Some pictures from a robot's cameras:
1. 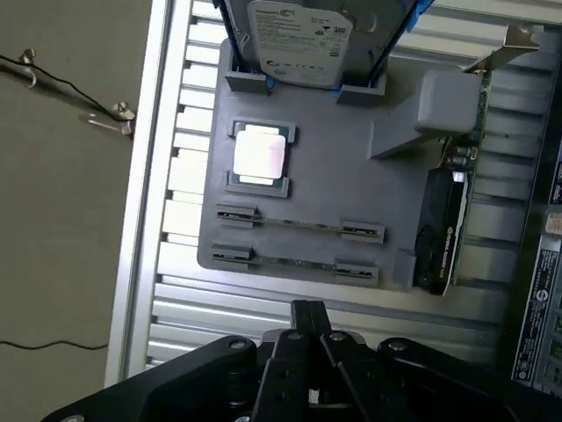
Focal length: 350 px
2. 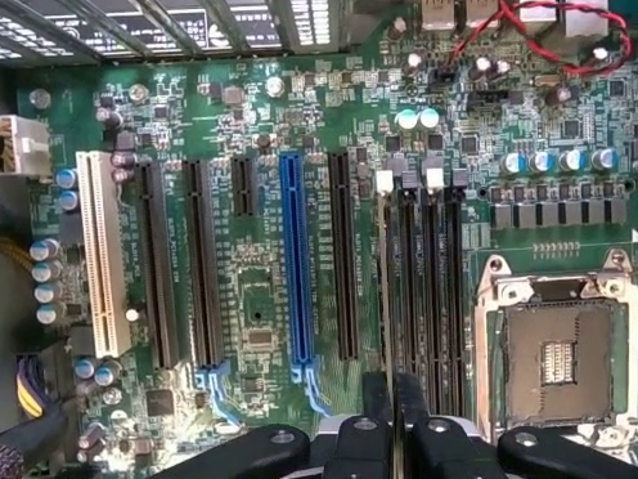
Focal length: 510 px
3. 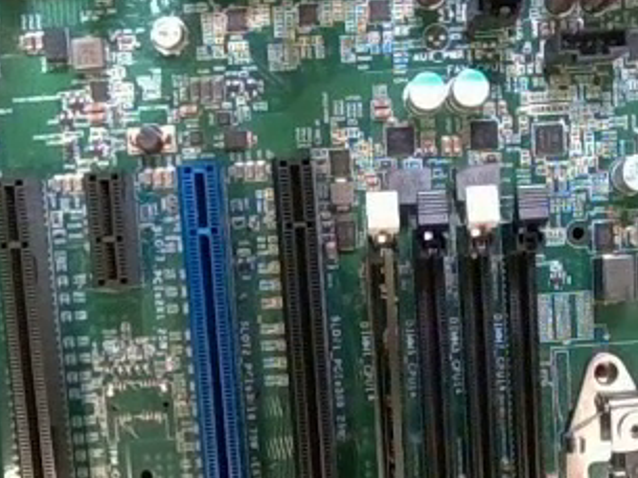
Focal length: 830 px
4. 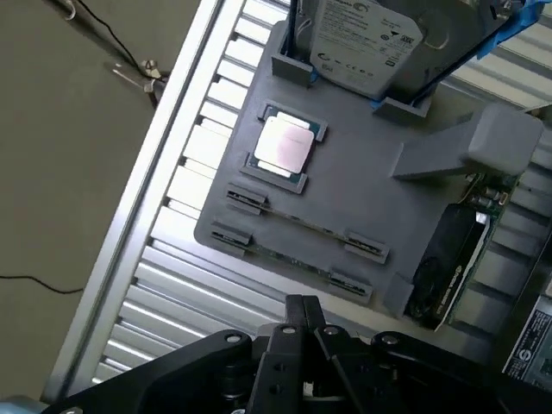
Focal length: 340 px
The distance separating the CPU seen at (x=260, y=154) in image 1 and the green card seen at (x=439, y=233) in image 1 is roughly 0.154 meters.
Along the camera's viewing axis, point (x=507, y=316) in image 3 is 0.185 meters out.
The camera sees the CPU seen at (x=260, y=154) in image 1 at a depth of 0.296 meters.
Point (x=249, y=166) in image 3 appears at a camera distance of 0.190 meters.
